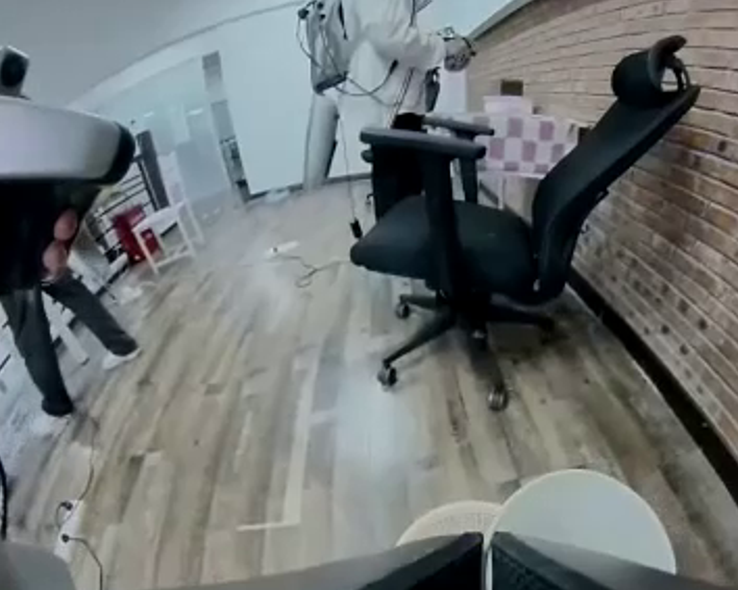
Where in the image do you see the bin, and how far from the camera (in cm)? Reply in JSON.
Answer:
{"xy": [438, 524], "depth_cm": 43.5}

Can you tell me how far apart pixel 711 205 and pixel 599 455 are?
2.587ft

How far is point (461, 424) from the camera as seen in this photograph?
86.2cm

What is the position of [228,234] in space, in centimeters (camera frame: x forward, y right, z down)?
(328.8, -137.6, -61.0)

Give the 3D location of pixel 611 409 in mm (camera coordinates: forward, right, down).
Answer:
(738, 744, 335)

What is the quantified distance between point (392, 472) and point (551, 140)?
1.384 m

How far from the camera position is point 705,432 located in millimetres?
501

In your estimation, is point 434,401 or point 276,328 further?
point 276,328

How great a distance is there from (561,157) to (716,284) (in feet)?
2.830

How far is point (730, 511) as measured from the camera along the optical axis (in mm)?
323

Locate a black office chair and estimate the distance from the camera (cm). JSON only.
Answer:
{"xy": [486, 226], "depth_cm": 96.8}

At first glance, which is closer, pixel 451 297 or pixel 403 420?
pixel 451 297

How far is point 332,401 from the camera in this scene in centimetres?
108.1

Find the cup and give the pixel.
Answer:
(593, 511)

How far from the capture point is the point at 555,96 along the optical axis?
137.9 cm

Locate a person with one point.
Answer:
(386, 26)

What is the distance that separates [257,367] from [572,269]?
1510 mm

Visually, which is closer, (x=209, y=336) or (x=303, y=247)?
(x=209, y=336)

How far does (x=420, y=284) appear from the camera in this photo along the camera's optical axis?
5.380 ft

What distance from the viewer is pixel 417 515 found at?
2.164ft

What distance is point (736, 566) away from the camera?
212 millimetres
